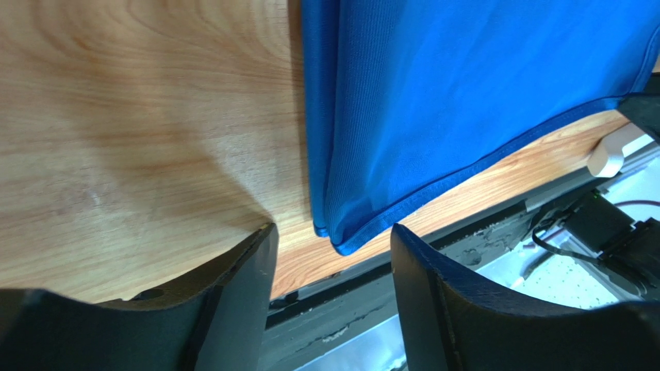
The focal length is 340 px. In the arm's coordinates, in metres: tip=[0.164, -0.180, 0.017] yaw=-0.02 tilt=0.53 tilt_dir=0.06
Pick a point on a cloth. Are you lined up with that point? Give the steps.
Cloth: at (447, 79)
Spot straight below the gripper: (324, 218)
Offset right in the picture: about 0.059 m
Offset up in the picture: about 0.054 m
Picture right, in the arm's axes = (cos(yaw), sin(yaw)) = (cos(-0.02), sin(-0.02)) = (1.000, -0.020)
Picture up, in the arm's axes = (-sin(yaw), cos(yaw)) = (0.020, 1.000)
Move = offset right * picture right + offset up * picture up = 0.059 * (1.000, -0.020) + 0.054 * (0.020, 1.000) = (0.060, 0.053) m
New position = tip + move = (0.164, -0.180) + (0.060, 0.053) = (0.224, -0.127) m
Length of the move = sqrt(0.060^2 + 0.053^2) = 0.080 m
Lined up (within 0.02 m)? 0.080 >= 0.02, so no
